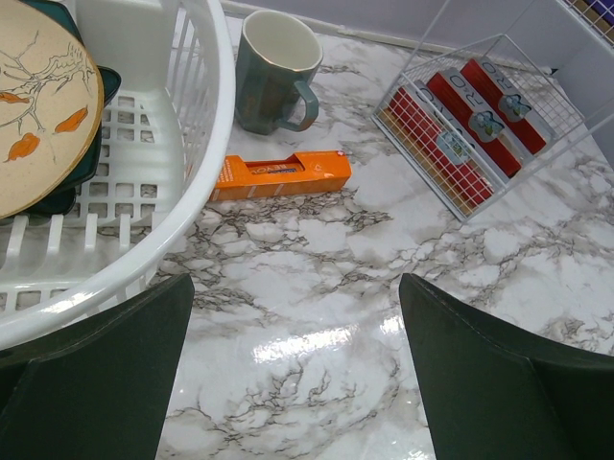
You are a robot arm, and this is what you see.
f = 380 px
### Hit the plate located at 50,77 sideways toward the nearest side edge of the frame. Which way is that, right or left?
left

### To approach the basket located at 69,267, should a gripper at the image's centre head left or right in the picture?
left

